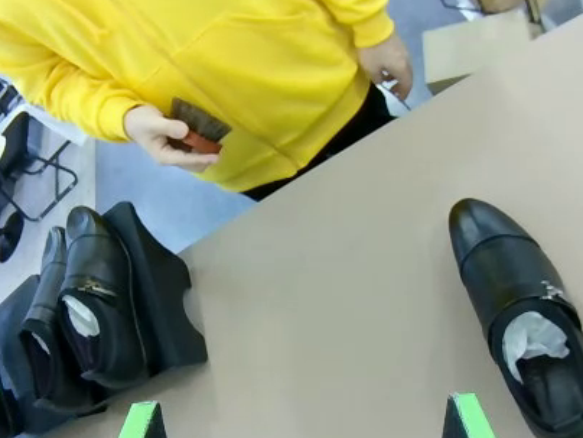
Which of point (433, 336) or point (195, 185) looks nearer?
point (433, 336)

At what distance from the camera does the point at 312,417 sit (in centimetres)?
56.5

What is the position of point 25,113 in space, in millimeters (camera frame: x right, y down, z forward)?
(-1559, -642, 2781)

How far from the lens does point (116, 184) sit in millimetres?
2650

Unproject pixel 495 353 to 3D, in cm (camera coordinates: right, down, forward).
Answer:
(17.2, 11.1, 40.9)

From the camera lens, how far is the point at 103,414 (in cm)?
75.3

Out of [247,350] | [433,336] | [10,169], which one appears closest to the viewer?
[433,336]

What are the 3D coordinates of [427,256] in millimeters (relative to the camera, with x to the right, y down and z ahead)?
(150, 40, 563)

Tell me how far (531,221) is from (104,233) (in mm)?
529

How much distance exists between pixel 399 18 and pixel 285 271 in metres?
1.645

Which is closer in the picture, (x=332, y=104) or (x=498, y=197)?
(x=498, y=197)

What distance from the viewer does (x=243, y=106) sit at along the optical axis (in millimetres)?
775

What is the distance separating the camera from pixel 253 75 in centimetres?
73.0

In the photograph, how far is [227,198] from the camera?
2128mm

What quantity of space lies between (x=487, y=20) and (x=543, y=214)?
46.72 inches

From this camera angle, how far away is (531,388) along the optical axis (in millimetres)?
384

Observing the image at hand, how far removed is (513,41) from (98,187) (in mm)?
2198

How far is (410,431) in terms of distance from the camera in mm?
497

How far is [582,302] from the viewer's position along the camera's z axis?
0.452 meters

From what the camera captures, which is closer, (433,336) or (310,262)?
(433,336)

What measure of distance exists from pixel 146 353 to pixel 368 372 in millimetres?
281

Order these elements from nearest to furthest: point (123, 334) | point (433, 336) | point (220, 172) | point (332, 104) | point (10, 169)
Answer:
point (433, 336) → point (123, 334) → point (332, 104) → point (220, 172) → point (10, 169)

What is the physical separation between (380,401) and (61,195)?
9.278 ft
